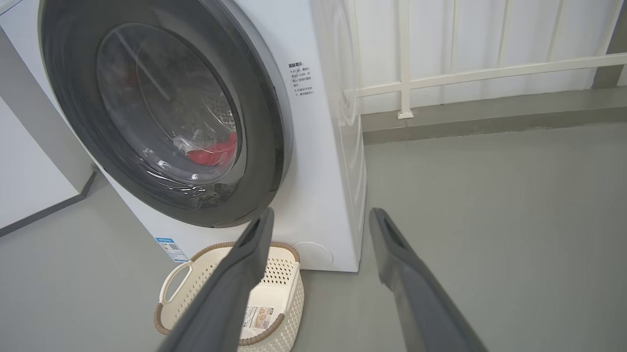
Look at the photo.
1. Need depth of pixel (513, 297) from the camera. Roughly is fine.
approximately 49 centimetres
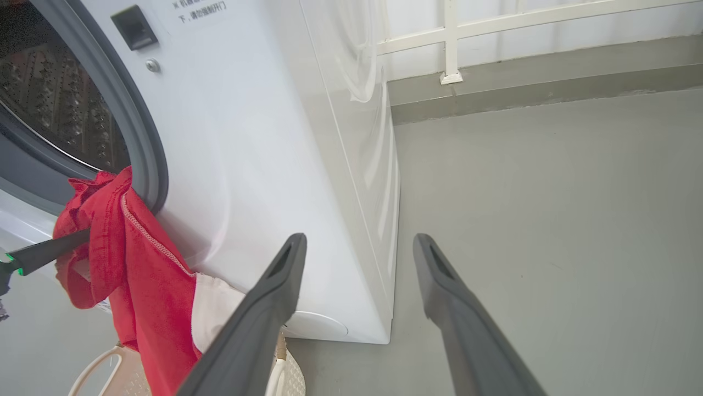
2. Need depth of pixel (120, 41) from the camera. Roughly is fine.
approximately 17 centimetres
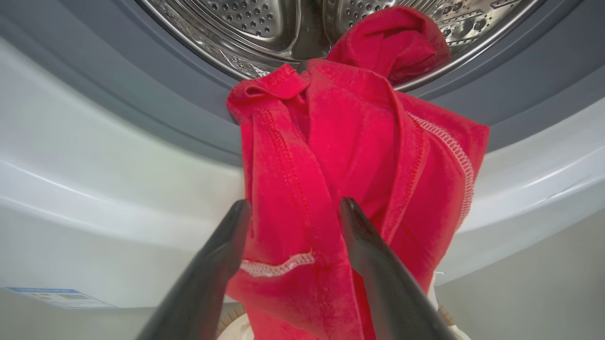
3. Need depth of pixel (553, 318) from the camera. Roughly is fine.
approximately 47 centimetres
